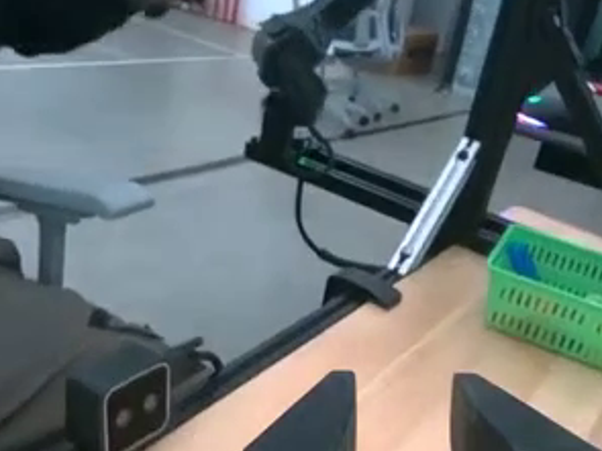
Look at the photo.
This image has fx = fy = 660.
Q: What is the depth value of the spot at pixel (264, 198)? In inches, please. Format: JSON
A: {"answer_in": 112.2}
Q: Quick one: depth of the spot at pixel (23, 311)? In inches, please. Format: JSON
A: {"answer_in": 27.4}
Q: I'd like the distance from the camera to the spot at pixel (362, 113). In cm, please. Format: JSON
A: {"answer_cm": 388.3}
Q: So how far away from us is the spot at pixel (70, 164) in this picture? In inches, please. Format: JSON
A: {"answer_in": 111.7}
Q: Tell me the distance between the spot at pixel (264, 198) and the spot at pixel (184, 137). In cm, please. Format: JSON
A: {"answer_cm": 74.7}
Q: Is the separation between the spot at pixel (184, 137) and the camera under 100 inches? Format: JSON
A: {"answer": false}
